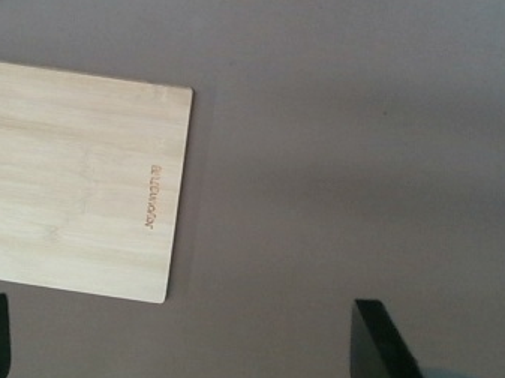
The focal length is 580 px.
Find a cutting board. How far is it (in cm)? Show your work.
Pixel: (60, 164)
Opposite edges: (4, 279), (34, 68)
Span in pixels = √((34 − 4)² + (279 − 68)²) = 213 px
Physical span ≈ 23.7 cm
Distance = focal length × physical span / span in pixels = 580 × 23.7 / 213 = 64.5 cm
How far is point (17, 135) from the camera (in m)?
0.60
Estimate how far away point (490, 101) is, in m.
0.60
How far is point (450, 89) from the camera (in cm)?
59.7
